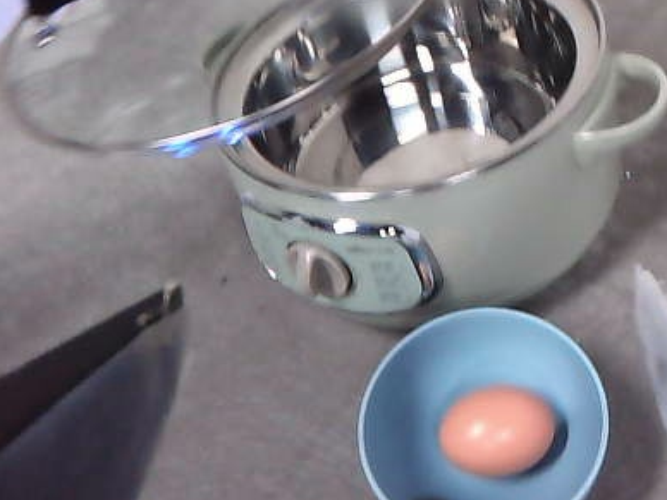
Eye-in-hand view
> distance from camera to the egg at pixel (499,430)? Answer in centimeters.
38.3
> distance from camera to the blue plate at pixel (392,406)? Answer in centimeters.
40.2
> distance from camera to the lid at pixel (150,40)? Answer in centimeters.
43.9
> How wide is the egg at pixel (499,430), for grasping purposes? Answer in centimeters.
5.9
